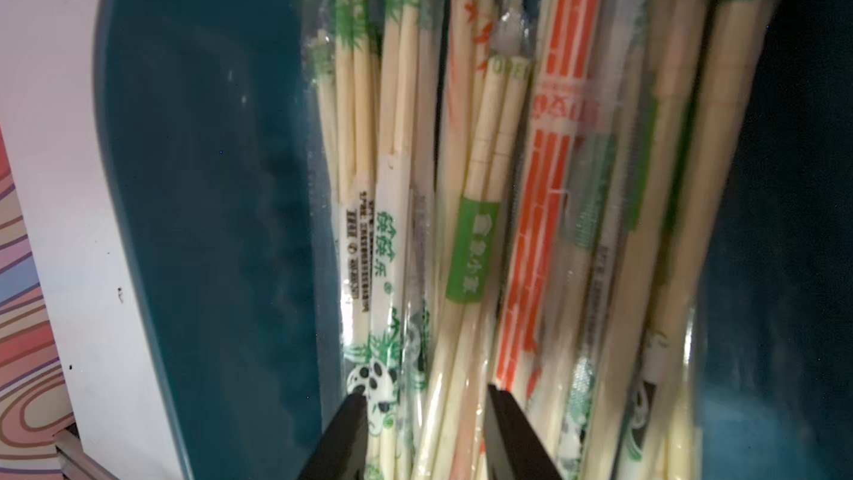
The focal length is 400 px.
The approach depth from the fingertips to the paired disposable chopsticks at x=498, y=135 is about 3.6 centimeters.
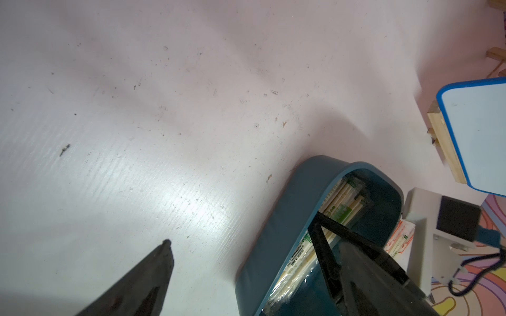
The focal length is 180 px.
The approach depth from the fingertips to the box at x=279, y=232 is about 7.7 centimeters.
